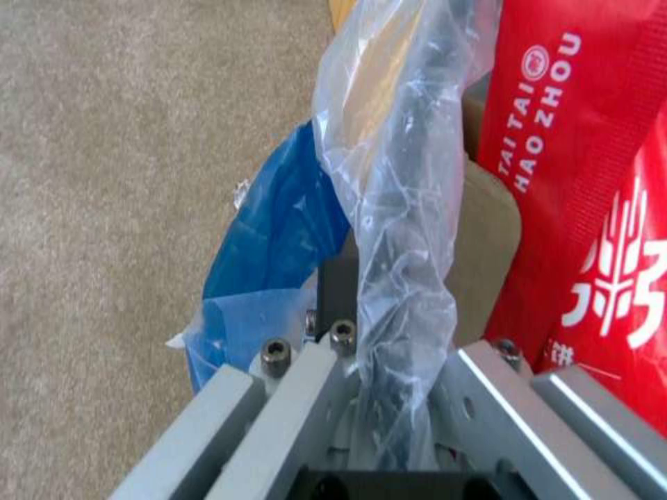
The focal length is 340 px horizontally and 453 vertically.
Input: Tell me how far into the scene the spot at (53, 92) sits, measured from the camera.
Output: 43.6 cm
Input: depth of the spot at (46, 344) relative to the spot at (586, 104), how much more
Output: 25.5 cm
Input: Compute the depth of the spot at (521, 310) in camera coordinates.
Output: 12.2 cm
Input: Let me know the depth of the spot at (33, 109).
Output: 42.4 cm
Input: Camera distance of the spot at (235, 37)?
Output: 52.4 cm
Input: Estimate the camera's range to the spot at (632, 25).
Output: 9.1 cm
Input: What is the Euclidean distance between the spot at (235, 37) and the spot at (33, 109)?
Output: 27.4 cm
